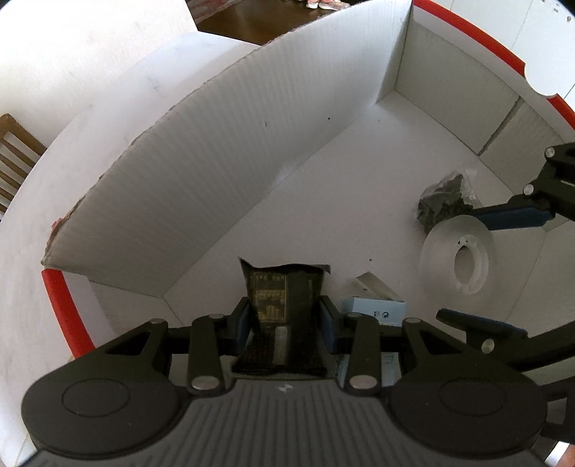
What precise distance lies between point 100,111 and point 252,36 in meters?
1.46

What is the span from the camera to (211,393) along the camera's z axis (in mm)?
60

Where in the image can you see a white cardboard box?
(216,161)

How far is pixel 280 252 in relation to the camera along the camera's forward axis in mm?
203

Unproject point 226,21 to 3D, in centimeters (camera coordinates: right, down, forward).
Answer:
(-40.6, -155.4, 138.5)

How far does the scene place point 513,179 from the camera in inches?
7.20

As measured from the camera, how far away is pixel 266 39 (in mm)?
1263

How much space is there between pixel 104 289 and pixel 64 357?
0.643 ft

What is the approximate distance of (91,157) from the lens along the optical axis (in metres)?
0.28

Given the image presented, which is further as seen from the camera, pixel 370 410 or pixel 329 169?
pixel 329 169

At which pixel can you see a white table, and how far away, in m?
(66, 165), 0.283 m

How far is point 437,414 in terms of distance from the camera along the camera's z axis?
0.05m

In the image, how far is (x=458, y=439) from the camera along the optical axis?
39mm

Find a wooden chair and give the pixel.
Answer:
(13, 157)

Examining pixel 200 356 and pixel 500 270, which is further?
pixel 500 270

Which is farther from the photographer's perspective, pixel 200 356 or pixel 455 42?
pixel 455 42

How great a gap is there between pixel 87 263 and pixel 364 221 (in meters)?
0.18

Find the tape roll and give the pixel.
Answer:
[456,255]

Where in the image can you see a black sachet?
(280, 287)

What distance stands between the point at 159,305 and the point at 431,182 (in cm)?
23.1

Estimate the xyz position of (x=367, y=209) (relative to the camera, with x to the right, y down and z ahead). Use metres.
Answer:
(0.062, -0.030, 0.203)

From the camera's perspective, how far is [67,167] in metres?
0.28
